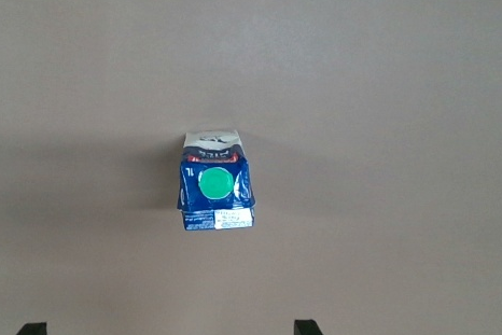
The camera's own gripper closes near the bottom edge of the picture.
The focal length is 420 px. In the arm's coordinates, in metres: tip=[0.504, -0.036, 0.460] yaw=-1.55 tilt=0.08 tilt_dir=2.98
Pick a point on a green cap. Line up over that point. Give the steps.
Green cap: at (215, 182)
Spot straight below the gripper: (189, 183)
Offset right in the picture ≈ 0.026 m
Offset up in the picture ≈ 0.002 m
Picture right, in the arm's axes = (cos(yaw), sin(yaw)) = (cos(-1.55), sin(-1.55)) = (0.021, -1.000)
Picture up, in the arm's axes = (-sin(yaw), cos(yaw)) = (1.000, 0.021)
Move = offset right × picture right + offset up × picture up = 0.026 × (0.021, -1.000) + 0.002 × (1.000, 0.021) = (0.003, -0.026) m
New position = tip + move = (0.504, -0.036) + (0.003, -0.026) = (0.507, -0.062) m
Distance to move = √(0.003² + (-0.026)²) = 0.026 m
Lined up already (within 0.02 m)? 0.026 ≥ 0.02, so no
